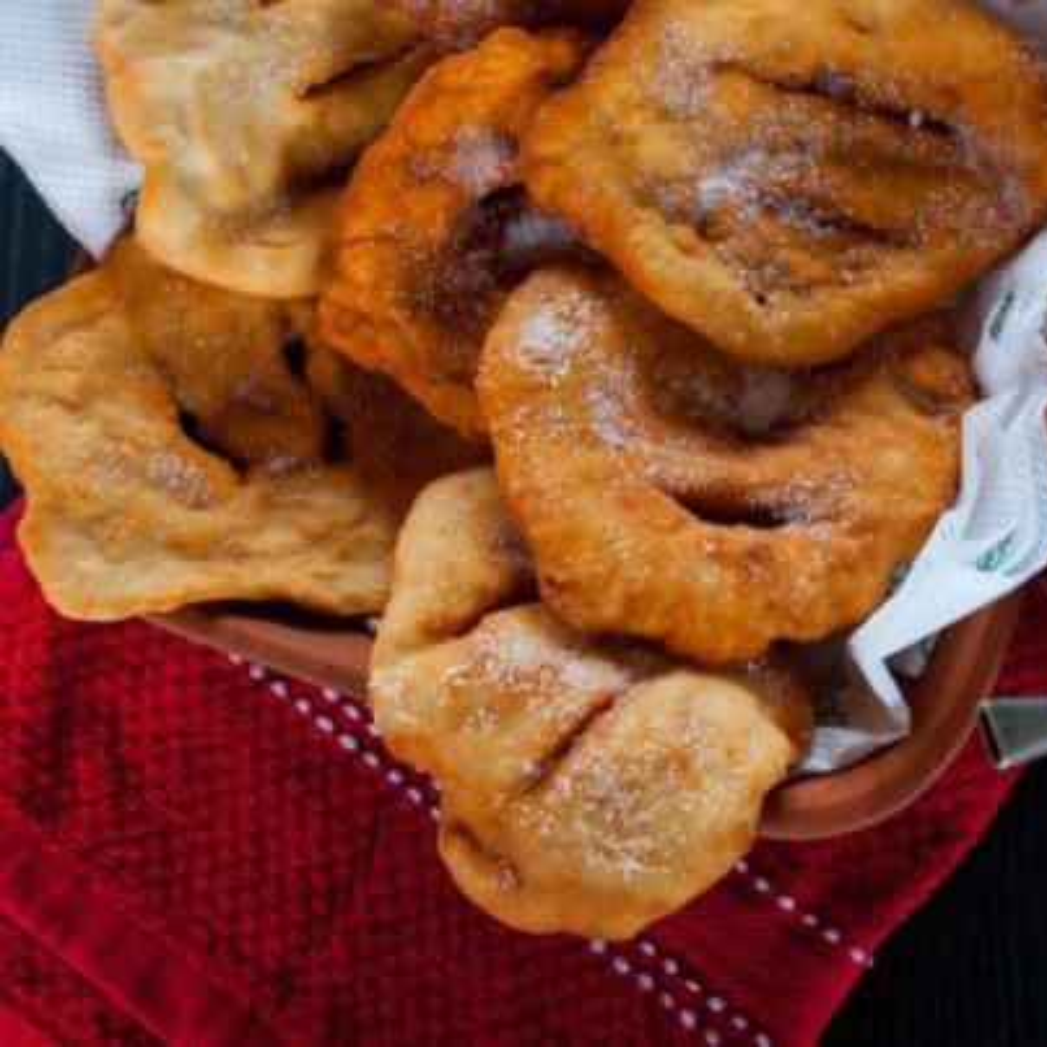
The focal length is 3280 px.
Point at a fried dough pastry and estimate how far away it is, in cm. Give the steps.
Location: (713, 466)
Endpoints: (489, 419), (941, 507)
Span in the image = √((941 − 489)² + (507 − 419)²) = 460 px
Actual span ≈ 8.3 cm
Depth = focal length × actual span ÷ span in the image = 3280 × 8.3 ÷ 460 = 59.2 cm
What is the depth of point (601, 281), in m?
0.601
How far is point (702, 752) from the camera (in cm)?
57.4
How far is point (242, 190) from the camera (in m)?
0.605
